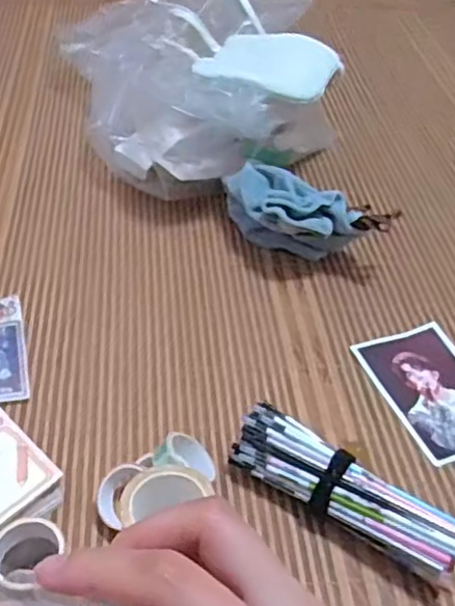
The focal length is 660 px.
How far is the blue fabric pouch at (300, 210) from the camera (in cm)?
54.1
